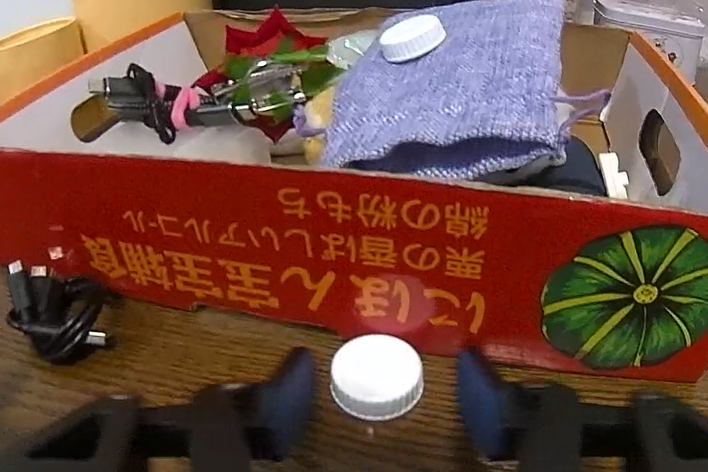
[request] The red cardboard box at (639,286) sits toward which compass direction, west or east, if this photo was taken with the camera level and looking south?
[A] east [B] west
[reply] [B] west
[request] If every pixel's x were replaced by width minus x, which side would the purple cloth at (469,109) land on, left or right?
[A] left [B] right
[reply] [A] left
